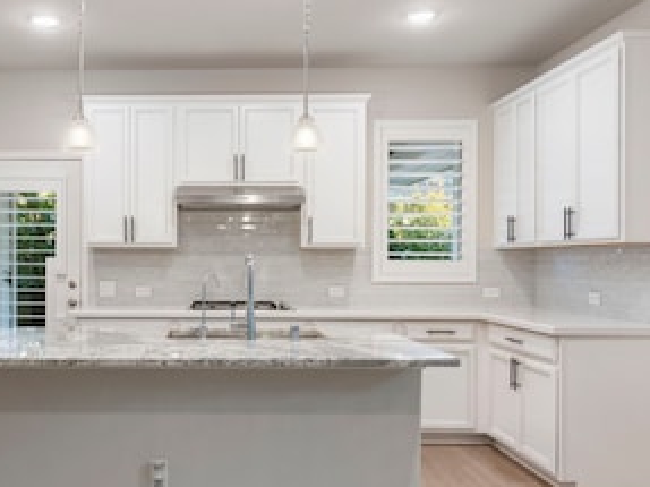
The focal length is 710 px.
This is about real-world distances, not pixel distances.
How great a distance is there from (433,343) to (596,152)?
1.60m

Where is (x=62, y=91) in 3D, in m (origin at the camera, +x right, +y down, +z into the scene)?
(-2.04, -1.18, 5.27)

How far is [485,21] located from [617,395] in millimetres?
2318

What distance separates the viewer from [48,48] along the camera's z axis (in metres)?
4.70

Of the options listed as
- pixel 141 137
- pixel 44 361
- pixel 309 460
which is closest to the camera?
pixel 44 361

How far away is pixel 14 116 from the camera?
205 inches

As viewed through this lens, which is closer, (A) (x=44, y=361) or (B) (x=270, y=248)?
(A) (x=44, y=361)

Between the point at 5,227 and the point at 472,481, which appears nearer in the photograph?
the point at 472,481

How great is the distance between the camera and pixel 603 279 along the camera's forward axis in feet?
15.8

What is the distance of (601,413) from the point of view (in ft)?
13.5

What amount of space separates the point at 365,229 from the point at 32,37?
2724mm

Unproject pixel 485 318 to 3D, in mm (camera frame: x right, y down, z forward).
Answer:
(1042, 510, 5089)

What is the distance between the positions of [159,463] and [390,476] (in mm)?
939

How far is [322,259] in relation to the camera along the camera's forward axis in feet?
18.0

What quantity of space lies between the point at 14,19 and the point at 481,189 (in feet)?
11.7

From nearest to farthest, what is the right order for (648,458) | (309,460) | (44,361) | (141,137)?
1. (44,361)
2. (309,460)
3. (648,458)
4. (141,137)

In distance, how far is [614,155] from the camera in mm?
4173

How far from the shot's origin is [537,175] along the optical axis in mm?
4948

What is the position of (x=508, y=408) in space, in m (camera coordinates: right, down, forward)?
(1.12, 1.05, 4.79)

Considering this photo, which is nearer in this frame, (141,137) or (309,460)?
(309,460)

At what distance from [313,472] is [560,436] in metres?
1.78

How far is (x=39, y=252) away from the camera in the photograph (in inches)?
205

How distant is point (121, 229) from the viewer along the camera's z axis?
496 centimetres
